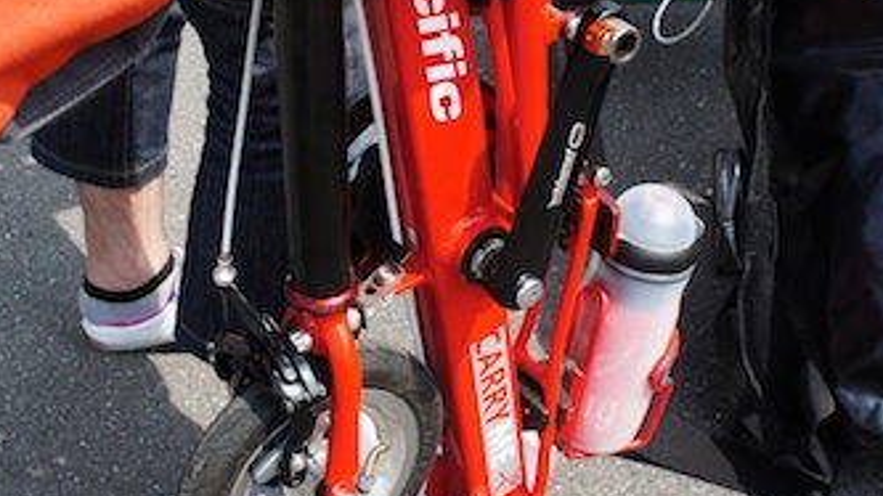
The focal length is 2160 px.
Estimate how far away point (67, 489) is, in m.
2.093
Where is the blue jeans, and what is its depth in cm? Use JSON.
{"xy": [218, 25], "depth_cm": 176.9}
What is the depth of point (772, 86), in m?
2.105
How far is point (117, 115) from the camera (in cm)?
201.4
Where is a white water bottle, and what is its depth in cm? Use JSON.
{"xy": [632, 316], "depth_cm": 171.3}
